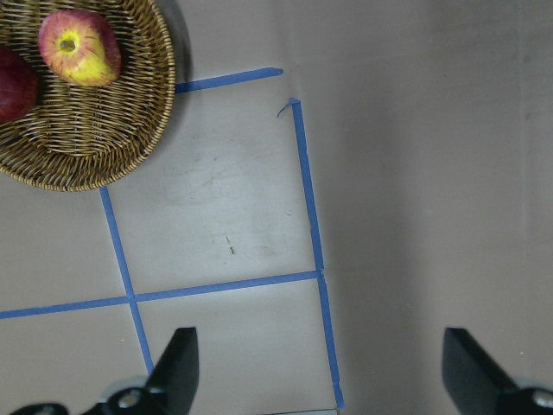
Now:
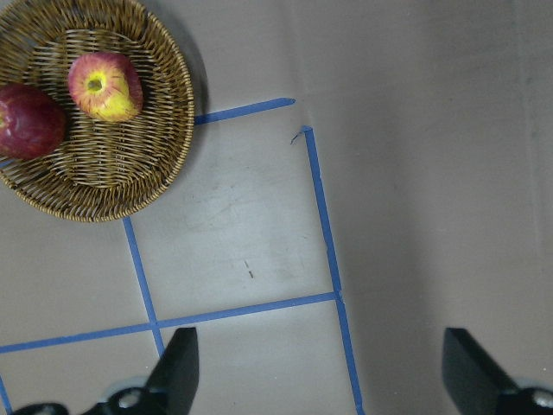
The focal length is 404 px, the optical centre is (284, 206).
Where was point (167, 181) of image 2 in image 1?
[145, 151]
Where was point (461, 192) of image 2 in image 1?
[450, 173]
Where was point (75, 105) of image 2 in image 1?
[48, 67]
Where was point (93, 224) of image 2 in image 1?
[68, 193]
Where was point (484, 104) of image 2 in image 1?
[479, 82]
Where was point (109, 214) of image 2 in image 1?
[84, 184]
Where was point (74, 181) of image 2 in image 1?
[48, 149]
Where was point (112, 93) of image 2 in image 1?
[86, 55]
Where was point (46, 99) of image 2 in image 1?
[16, 60]
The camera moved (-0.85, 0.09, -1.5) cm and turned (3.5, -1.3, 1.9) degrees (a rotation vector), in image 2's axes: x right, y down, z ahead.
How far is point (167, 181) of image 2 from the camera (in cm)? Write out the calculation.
Same point in image 1: (145, 151)
Lens distortion: small
Corrected for the turn = (145, 151) rotated by (-3.5, 1.3, -1.9) degrees = (155, 181)
Disparity in x = 155 - 167 = -12 px
Pixels from centre = 155 - 284 = -129 px
Depth = (focal length * move right - pixels from centre * move ahead) / disparity = (404 * (-0.85) - (-129) * (-1.5)) / (-12) = (-343.4 - 193.5) / (-12) = -536.9 / (-12) = 44.7 cm
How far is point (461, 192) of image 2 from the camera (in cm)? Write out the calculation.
Same point in image 1: (450, 173)
Lens distortion: small
Corrected for the turn = (450, 173) rotated by (-3.5, 1.3, -1.9) degrees = (459, 192)
Disparity in x = 459 - 461 = -2 px, too small to triangulate
Estimated depth ~ 46.7 cm
